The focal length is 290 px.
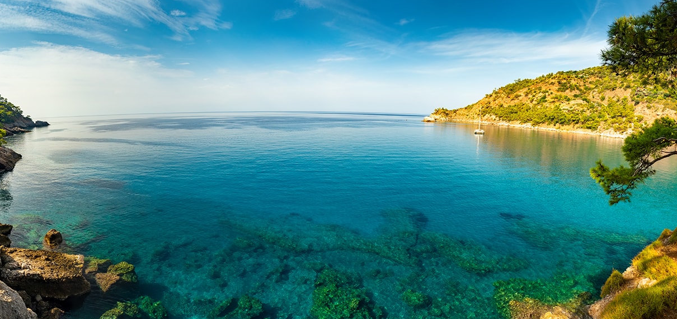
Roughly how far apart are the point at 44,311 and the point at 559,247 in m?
37.4

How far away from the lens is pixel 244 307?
1748 cm

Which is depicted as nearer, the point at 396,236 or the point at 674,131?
the point at 674,131

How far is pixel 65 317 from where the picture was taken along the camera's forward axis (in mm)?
15125

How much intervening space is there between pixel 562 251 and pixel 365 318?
19689 millimetres

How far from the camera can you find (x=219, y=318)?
1656 cm

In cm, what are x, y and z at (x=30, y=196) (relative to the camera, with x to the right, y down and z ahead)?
(-4080, 485, 3618)

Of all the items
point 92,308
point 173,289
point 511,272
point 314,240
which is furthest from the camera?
point 314,240

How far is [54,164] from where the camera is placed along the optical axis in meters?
56.4

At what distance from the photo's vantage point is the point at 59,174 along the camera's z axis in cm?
4839

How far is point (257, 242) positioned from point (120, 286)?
419 inches

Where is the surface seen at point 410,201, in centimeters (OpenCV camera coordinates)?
(934, 552, 3912)

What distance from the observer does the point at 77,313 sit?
609 inches

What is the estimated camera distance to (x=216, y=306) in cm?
1747

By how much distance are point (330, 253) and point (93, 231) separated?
884 inches

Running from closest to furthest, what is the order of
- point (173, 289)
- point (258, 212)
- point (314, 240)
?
1. point (173, 289)
2. point (314, 240)
3. point (258, 212)

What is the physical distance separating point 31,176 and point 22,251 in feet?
137

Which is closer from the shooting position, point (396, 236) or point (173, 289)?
point (173, 289)

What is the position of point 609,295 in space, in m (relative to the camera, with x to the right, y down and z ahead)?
(15.47, 7.87, 17.73)

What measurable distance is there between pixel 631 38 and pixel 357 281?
20314mm

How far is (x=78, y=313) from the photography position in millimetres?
15512

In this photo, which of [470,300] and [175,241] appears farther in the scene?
[175,241]

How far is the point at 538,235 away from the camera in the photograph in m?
29.5
